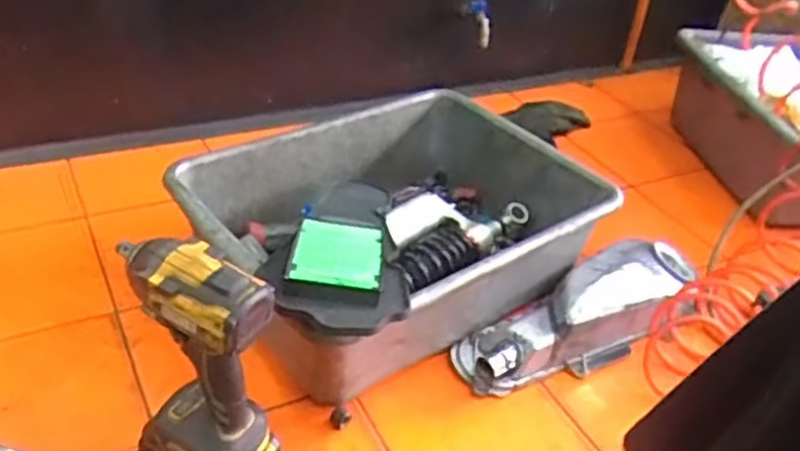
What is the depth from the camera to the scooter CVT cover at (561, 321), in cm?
87.9
